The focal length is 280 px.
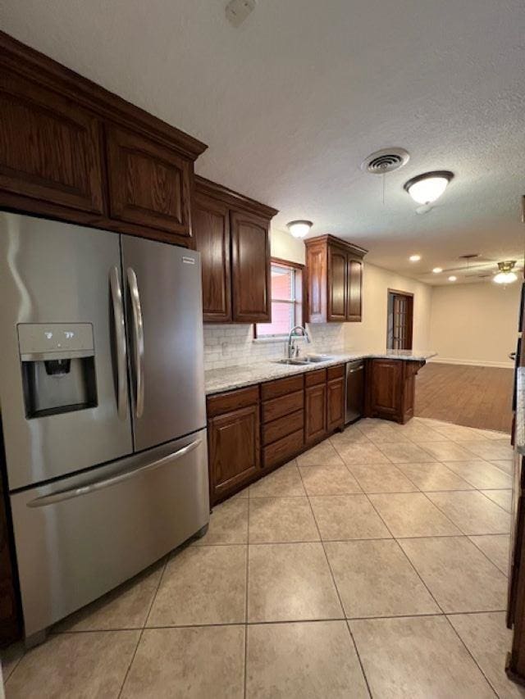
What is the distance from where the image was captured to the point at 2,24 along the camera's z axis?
3.36ft

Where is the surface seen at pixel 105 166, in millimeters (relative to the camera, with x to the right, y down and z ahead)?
(-744, -866, 1342)

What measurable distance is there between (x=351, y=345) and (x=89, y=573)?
14.6 ft

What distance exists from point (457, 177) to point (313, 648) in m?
3.09

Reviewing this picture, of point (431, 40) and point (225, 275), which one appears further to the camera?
point (225, 275)

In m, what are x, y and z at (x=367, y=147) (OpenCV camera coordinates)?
(0.67, -1.28, 1.79)

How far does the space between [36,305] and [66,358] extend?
0.24 metres

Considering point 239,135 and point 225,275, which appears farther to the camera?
point 225,275

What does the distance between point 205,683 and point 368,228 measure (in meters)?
3.83

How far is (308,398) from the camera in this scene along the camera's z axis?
9.41 feet

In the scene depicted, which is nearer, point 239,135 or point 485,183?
point 239,135

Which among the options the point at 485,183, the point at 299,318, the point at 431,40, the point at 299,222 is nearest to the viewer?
the point at 431,40

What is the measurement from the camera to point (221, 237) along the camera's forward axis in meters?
2.32

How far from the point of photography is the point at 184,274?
1590 millimetres

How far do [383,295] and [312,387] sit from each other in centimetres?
385

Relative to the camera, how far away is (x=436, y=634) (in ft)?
4.00

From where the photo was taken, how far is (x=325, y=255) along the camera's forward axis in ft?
11.8

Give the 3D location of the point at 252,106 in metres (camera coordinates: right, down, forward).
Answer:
(-0.05, -1.25, 1.46)

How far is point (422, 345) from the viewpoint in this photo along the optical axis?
8.69 metres

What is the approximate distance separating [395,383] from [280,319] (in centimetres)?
173

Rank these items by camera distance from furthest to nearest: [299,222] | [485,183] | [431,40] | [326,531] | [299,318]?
[299,318] > [299,222] > [485,183] > [326,531] > [431,40]

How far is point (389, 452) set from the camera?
9.68 feet

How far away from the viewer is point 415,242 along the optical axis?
400cm
